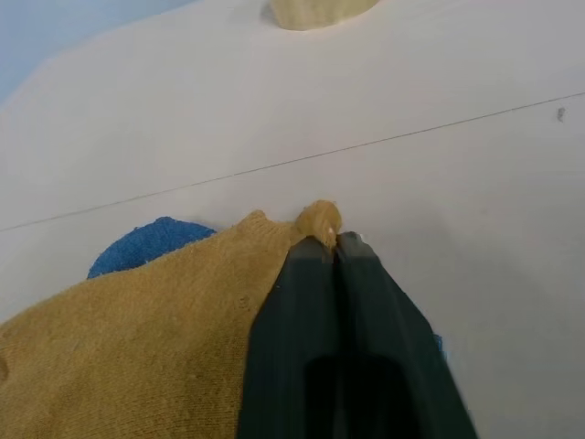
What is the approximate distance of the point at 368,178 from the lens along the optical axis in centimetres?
18.1

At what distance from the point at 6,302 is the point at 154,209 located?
0.304 feet

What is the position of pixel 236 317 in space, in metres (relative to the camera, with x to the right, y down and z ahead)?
(-0.015, 0.025, 0.093)

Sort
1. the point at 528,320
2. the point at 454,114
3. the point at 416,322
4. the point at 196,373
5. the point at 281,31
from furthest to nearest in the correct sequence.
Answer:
the point at 281,31, the point at 454,114, the point at 528,320, the point at 196,373, the point at 416,322

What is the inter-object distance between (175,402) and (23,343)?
0.231 feet

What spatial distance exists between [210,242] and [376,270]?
0.06 meters

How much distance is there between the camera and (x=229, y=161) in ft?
0.74

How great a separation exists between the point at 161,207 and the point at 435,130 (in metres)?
0.16

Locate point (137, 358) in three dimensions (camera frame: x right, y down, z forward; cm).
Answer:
(-4.1, 3.6, 9.5)

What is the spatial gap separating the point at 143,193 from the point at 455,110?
0.19 metres

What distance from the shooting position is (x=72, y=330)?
11.3 cm

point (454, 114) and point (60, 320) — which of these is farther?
point (454, 114)

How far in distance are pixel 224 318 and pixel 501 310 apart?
0.09 meters

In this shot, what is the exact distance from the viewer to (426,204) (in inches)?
6.26

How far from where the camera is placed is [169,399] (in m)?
0.08

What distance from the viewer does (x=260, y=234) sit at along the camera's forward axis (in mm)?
115

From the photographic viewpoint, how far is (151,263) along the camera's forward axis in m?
0.12

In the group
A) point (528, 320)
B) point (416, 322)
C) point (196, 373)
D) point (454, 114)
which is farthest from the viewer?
point (454, 114)

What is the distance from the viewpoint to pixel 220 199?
0.667 ft

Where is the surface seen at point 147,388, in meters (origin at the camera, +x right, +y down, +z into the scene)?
(-0.036, 0.041, 0.088)

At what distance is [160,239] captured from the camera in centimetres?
14.3

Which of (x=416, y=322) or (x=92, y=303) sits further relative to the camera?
(x=92, y=303)

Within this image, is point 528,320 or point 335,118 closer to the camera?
point 528,320
